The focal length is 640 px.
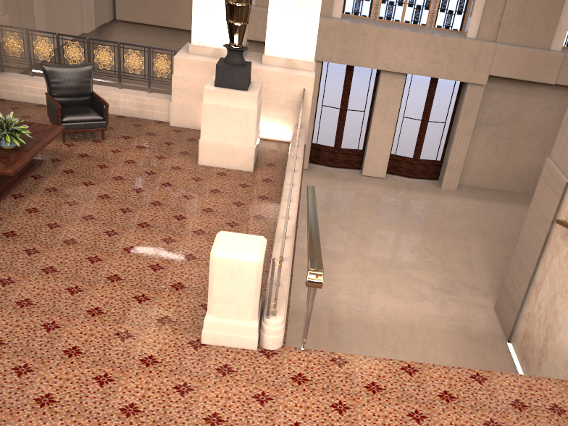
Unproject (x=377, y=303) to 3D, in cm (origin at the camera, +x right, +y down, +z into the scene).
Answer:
(170, 163, 1138)

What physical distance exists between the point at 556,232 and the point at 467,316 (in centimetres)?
244

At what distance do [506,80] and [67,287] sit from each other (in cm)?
1353

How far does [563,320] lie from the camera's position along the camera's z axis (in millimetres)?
8871

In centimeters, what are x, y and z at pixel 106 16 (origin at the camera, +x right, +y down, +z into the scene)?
(-395, -432, 1522)

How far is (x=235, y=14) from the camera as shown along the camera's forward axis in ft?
25.6

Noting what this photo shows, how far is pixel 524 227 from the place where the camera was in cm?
1084

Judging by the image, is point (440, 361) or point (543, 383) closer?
point (543, 383)

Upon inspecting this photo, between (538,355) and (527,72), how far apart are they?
8263 millimetres

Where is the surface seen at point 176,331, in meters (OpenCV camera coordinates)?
(-0.86, 0.95, 5.09)

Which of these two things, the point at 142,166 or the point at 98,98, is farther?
the point at 98,98

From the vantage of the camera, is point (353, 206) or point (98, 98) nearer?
point (98, 98)

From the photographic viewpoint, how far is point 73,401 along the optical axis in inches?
167

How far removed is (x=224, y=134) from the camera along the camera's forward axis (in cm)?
816

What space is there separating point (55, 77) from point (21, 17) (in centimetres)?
310

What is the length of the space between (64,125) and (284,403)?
5.33 meters

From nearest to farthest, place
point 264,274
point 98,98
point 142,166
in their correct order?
point 264,274 → point 142,166 → point 98,98

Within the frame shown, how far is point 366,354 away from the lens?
392 inches

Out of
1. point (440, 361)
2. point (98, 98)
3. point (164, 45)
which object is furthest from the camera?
point (164, 45)

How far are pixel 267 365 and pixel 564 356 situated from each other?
18.5 feet

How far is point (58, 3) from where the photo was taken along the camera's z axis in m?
12.7

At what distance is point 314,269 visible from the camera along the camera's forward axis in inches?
183

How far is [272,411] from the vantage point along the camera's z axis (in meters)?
4.35
